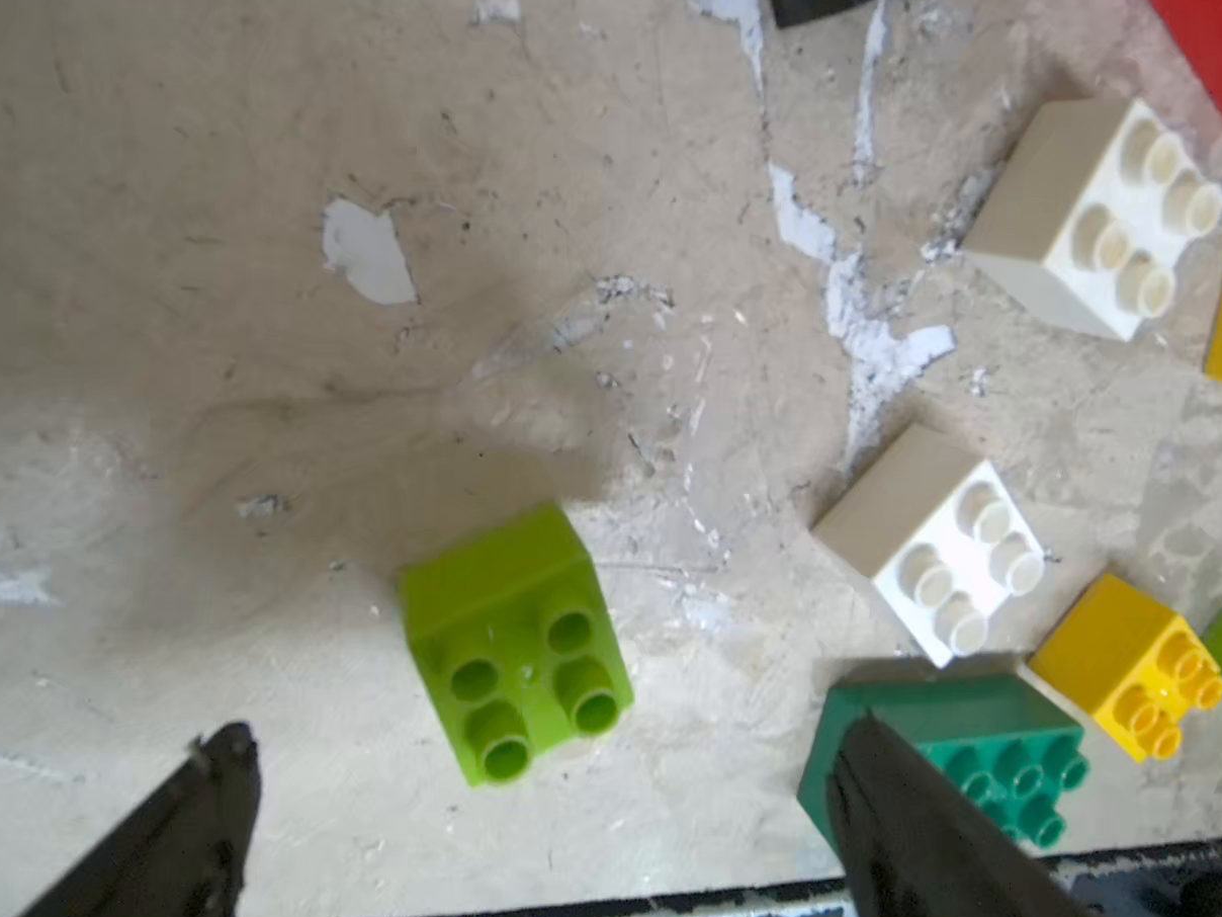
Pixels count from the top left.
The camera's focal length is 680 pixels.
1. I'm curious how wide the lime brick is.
Close to 3.1 cm.
